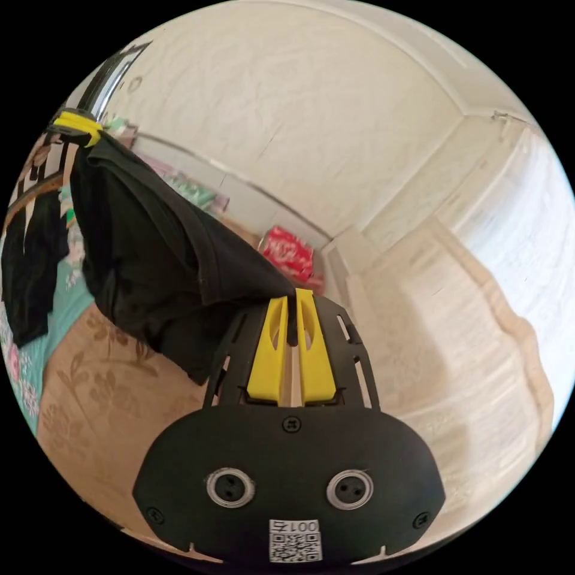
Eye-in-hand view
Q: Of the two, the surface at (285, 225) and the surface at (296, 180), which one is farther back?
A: The surface at (285, 225)
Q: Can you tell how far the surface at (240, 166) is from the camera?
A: Approx. 988mm
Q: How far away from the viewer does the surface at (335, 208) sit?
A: Approx. 1146mm
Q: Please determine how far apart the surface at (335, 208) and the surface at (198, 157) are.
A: Approx. 1133mm
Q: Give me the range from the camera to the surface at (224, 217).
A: Approx. 1211mm
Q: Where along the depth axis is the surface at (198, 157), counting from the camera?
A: Approx. 914mm
